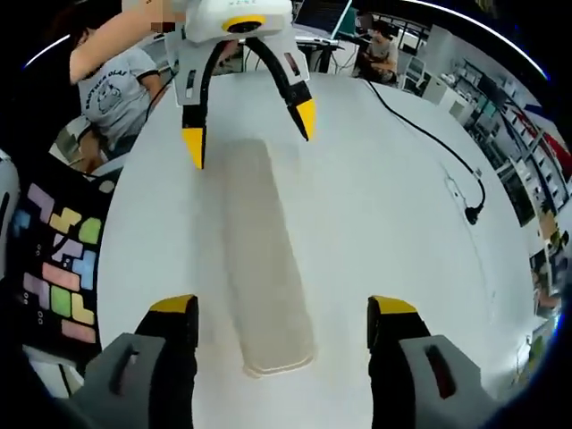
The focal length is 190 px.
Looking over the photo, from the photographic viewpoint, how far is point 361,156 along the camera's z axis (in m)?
0.26

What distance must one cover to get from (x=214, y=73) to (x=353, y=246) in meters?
2.80

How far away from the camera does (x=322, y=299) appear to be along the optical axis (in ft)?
0.51

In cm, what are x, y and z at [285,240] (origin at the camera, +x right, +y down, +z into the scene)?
(0.2, 2.6, 18.2)

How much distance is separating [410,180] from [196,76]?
1.014 ft

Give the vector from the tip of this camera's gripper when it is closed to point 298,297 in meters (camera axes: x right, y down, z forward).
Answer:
(0.001, 0.019, 0.028)

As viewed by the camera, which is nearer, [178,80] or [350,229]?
[178,80]

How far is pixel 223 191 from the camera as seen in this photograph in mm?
203

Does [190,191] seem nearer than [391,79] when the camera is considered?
Yes

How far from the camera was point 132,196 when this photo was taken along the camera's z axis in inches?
7.50

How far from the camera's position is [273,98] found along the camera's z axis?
1.064ft

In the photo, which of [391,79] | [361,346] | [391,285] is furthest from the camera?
[391,79]

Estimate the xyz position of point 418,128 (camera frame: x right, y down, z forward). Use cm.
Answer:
(30.0, -19.1, 30.7)

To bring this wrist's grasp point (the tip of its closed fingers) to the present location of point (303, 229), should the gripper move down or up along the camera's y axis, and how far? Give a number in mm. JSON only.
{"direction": "up", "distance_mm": 40}

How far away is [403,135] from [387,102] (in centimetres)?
16.9

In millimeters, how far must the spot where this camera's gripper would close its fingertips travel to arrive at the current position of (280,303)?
36

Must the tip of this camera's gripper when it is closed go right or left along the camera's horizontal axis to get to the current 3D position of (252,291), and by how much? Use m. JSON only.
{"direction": "left", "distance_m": 0.039}

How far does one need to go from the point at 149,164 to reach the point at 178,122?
4.19 inches

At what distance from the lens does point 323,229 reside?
7.55 inches

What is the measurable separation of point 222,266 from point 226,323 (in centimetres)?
5.3

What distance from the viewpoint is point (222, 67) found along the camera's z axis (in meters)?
1.82

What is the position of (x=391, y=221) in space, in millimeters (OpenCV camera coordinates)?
(131, 9, 204)

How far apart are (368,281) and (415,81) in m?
3.50

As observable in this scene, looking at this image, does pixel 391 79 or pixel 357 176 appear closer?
pixel 357 176

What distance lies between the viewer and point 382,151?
271mm

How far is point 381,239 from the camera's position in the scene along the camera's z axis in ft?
0.63

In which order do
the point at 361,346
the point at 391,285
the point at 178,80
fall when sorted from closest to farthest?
the point at 178,80
the point at 361,346
the point at 391,285
